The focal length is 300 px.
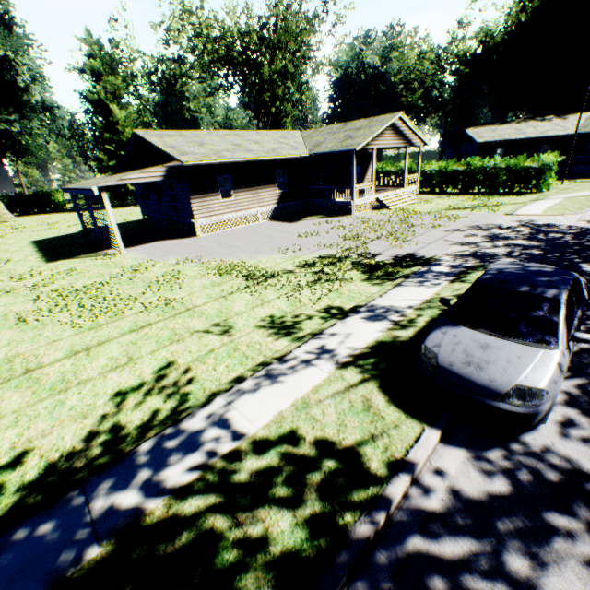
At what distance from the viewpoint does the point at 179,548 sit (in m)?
3.30

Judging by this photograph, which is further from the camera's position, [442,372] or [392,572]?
[442,372]

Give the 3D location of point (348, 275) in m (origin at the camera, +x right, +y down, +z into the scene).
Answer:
(1.99, -0.73, 10.90)

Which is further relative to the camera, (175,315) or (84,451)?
(175,315)

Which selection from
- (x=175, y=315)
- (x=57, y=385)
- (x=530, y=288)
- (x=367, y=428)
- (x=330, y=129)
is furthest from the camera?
(x=330, y=129)

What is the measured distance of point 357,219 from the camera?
67.1 ft

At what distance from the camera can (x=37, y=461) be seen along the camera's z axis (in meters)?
4.62

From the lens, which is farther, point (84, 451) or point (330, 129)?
point (330, 129)

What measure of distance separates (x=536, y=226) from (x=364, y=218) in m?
9.55

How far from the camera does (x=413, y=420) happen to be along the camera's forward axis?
182 inches

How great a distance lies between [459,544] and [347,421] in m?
1.90

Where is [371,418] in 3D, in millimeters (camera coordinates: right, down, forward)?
(1231, 1983, 4719)

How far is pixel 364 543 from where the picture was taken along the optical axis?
10.5 feet

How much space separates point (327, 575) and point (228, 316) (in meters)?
6.47

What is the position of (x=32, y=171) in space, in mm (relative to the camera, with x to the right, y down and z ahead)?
(-69236, -32488, 77875)

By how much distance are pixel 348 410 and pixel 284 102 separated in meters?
60.2

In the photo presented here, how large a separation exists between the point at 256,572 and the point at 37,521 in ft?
9.54

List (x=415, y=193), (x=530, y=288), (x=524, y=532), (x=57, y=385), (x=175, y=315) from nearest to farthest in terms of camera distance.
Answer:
(x=524, y=532) < (x=530, y=288) < (x=57, y=385) < (x=175, y=315) < (x=415, y=193)

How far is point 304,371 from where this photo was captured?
19.4 ft

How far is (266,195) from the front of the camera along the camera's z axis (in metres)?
22.2

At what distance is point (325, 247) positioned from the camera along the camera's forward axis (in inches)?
575

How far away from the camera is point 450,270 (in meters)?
10.2

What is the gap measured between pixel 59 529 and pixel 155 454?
1.23 m
